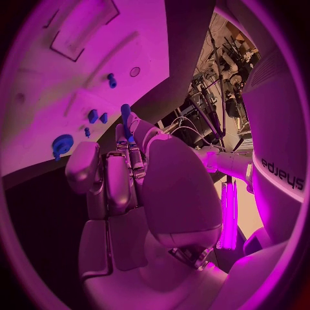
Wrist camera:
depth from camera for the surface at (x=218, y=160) 36.5 centimetres
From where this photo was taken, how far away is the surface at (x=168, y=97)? 37.0 centimetres
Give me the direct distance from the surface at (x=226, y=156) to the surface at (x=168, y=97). 36.6 centimetres
